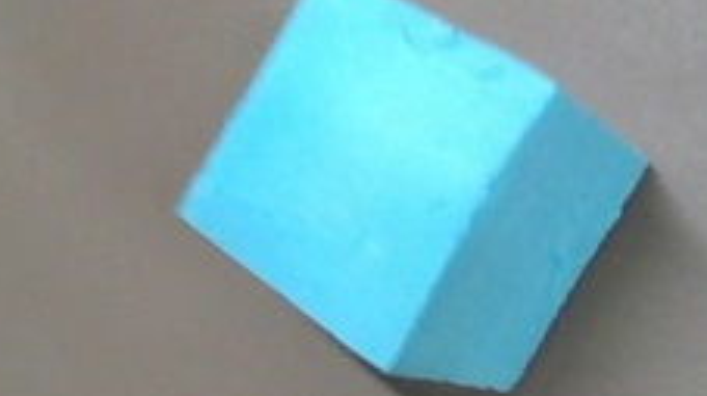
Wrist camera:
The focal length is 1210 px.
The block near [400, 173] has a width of 3.2 in.
